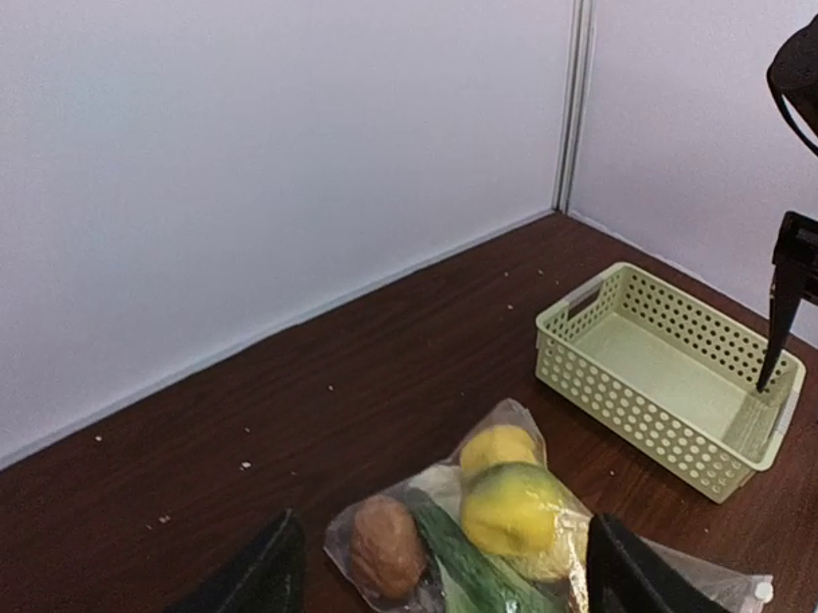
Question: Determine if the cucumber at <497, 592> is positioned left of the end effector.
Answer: no

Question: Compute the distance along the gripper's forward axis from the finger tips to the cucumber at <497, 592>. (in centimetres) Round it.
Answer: Close to 10 centimetres.

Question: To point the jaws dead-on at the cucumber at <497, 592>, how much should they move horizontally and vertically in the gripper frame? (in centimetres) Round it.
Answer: Shift 4 centimetres to the right and 20 centimetres down.

